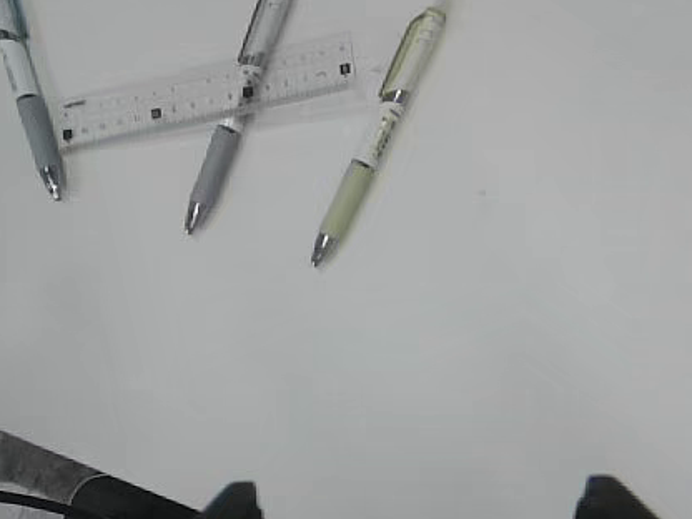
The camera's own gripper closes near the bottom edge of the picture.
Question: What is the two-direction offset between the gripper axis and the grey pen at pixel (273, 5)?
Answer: 6.3 cm left and 5.2 cm up.

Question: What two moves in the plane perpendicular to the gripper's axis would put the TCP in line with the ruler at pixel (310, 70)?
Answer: Just 4.6 cm left and 2.2 cm up.

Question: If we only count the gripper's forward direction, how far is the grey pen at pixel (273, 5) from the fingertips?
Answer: Around 33.8 cm forward.

